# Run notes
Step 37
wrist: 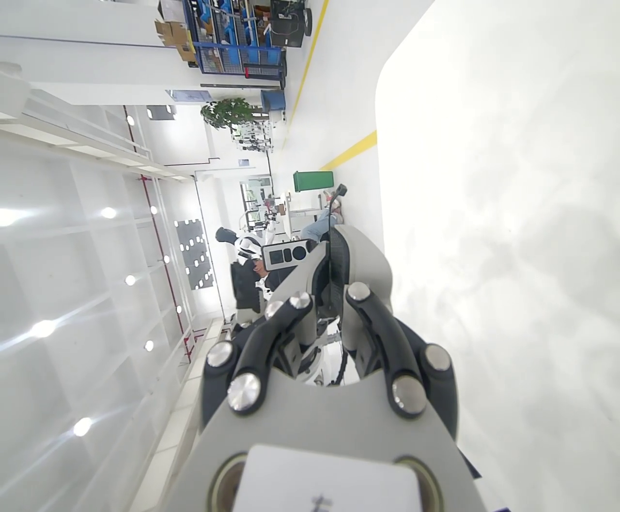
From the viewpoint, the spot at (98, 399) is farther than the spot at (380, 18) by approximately 2.2 meters.
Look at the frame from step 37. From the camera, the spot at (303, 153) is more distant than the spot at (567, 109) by 3.6 meters.
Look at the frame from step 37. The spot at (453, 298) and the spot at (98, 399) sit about 5.8 meters from each other.
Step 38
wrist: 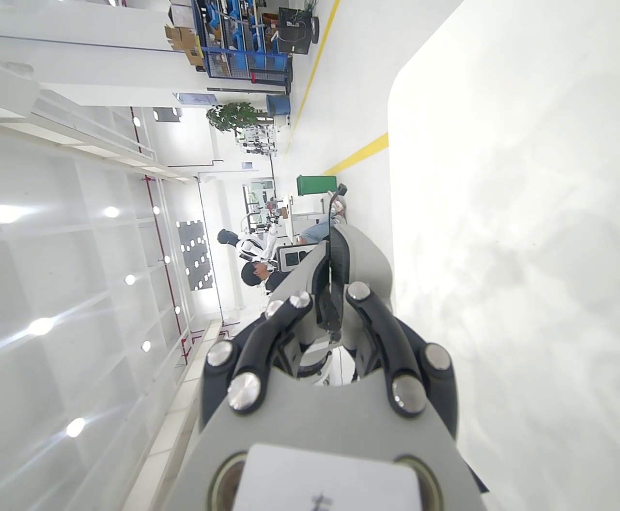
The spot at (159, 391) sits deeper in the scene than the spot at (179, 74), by 1.1 meters.
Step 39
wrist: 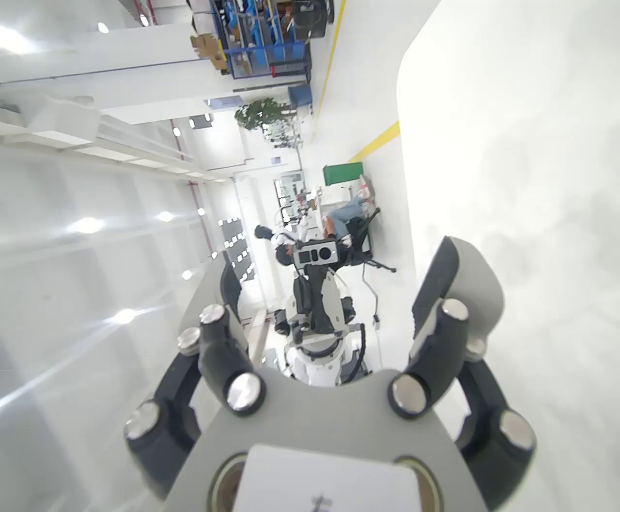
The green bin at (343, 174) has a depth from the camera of 2.6 meters.
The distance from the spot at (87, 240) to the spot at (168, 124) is 4.0 meters.
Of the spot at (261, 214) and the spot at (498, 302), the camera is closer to the spot at (498, 302).
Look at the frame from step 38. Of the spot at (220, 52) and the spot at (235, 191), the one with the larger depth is the spot at (235, 191).
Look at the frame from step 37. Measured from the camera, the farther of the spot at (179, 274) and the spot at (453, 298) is the spot at (179, 274).
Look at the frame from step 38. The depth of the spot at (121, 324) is 4.2 meters.
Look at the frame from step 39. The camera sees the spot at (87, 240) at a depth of 3.5 meters.
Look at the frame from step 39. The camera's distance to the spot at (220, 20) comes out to 3.6 meters.
